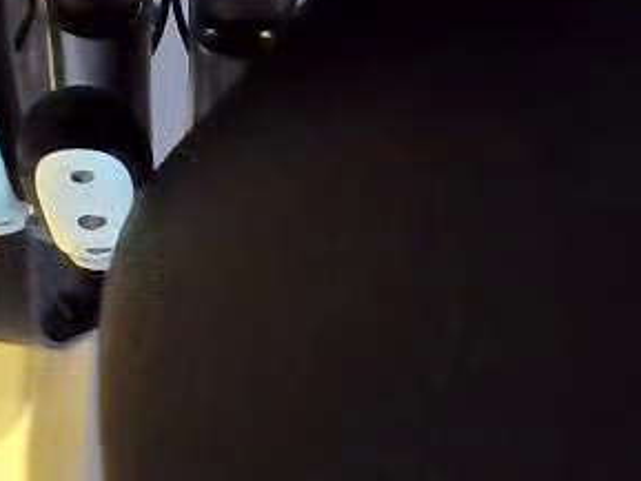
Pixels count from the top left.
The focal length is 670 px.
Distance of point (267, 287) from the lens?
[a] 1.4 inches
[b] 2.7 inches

b

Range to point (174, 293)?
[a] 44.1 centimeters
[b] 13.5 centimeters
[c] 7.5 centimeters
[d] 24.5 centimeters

c

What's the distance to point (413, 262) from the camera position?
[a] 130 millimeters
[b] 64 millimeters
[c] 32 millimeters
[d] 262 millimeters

b

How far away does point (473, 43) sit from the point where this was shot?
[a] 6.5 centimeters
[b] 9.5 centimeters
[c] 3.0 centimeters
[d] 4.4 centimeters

a

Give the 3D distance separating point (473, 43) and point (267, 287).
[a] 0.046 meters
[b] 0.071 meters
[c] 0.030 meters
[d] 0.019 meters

c

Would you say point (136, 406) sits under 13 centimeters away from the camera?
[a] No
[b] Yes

b

